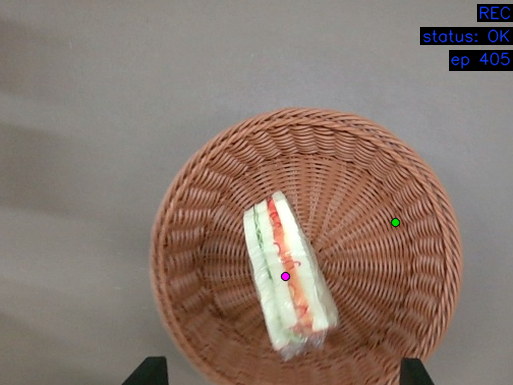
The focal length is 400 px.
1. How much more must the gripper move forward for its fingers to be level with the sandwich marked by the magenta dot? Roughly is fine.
Ignoring sideways offset, the sandwich marked by the magenta dot is ahead of the fingertips along the approach axis by 6in.
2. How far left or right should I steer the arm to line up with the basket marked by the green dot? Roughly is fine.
The arm's lateral step to align the jaws with the basket marked by the green dot is 4in to the right.
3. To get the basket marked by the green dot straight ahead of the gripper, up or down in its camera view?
To line up on the basket marked by the green dot, the camera view shows the gripper should go up.
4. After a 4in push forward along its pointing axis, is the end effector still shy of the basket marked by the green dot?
yes
